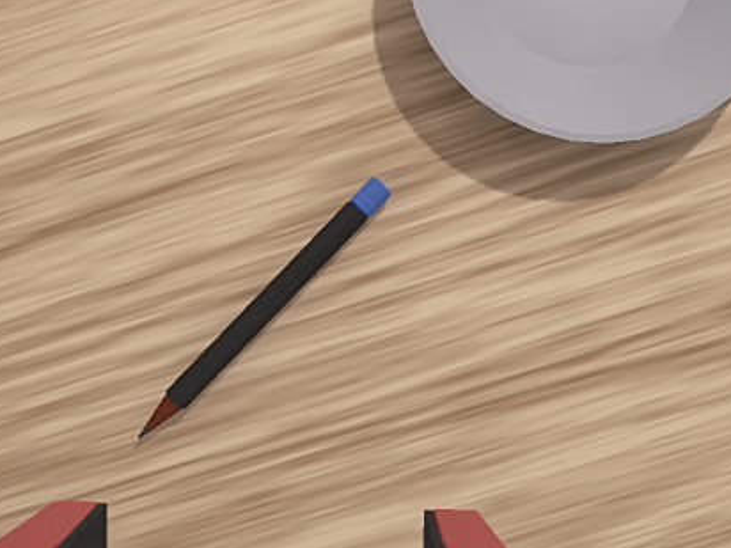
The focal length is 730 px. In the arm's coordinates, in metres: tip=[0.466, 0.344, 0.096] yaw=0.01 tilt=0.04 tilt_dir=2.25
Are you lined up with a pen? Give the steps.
Pen: pixel (270, 300)
Where the gripper would land: (319, 391)
Offset right in the picture: about -0.020 m
Offset up in the picture: about 0.038 m
Picture right, in the arm's axes = (cos(yaw), sin(yaw)) = (cos(0.01), sin(0.01)) = (1.000, 0.010)
Picture up, in the arm's axes = (-sin(yaw), cos(yaw)) = (-0.010, 1.000)
Move = offset right * picture right + offset up * picture up = -0.020 * (1.000, 0.010) + 0.038 * (-0.010, 1.000) = (-0.020, 0.038) m
Goal = tip + move = (0.466, 0.344) + (-0.020, 0.038) = (0.446, 0.382) m
Length of the move = sqrt((-0.020)^2 + 0.038^2) = 0.043 m
Lined up (within 0.02 m)? 0.043 >= 0.02, so no
